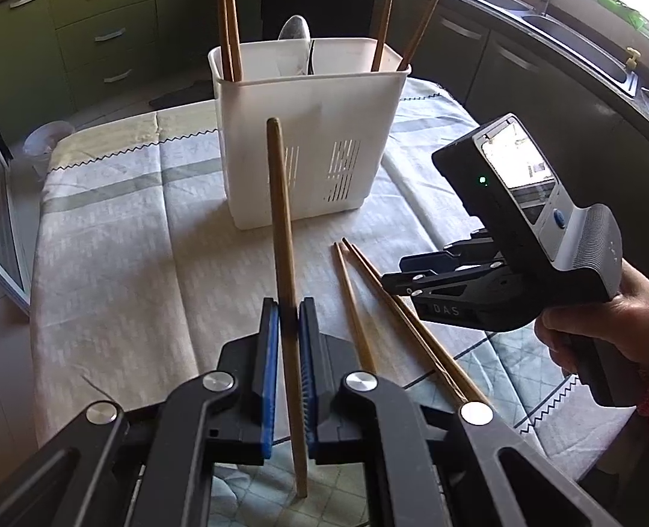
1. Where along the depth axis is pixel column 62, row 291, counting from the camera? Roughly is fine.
0.27 m
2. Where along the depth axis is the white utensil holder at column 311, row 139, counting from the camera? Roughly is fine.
0.27 m
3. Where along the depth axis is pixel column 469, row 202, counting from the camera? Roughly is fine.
0.19 m
